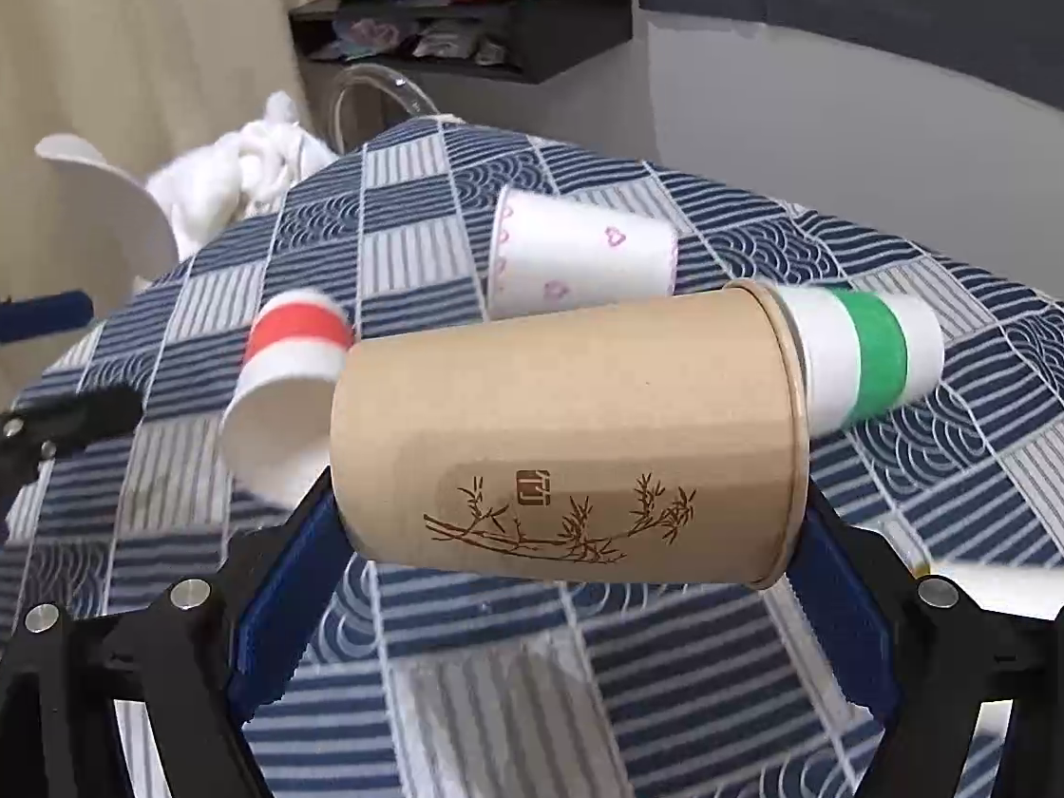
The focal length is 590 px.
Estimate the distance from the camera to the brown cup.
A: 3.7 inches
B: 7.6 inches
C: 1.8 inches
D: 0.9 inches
A: 3.7 inches
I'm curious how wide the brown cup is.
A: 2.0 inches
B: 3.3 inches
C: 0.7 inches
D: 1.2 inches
A: 2.0 inches
